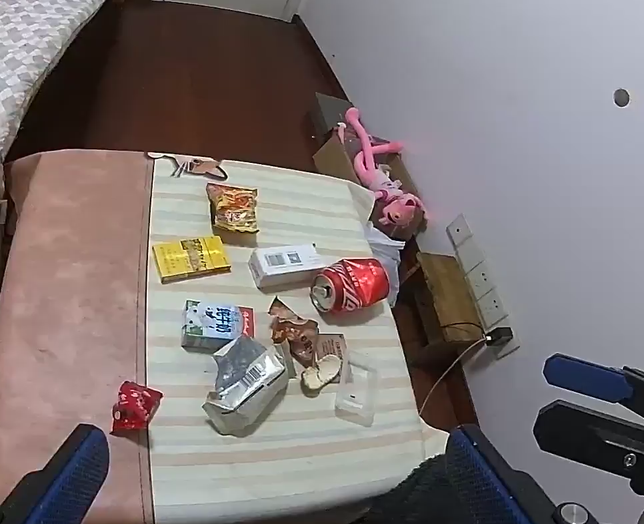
Input: Distance of the red wrapper seen at (135, 404) from the lens?
Output: 0.367 m
Input: Distance of the white box seen at (285, 265) from the lens?
Output: 0.566 m
Input: Distance of the crumpled silver bag seen at (246, 388) from the lens?
Output: 0.429 m
Input: Distance of the point at (436, 166) from the lens?
Output: 1.308 m
Input: Distance of the red can seen at (353, 286) from the lens?
Output: 0.568 m
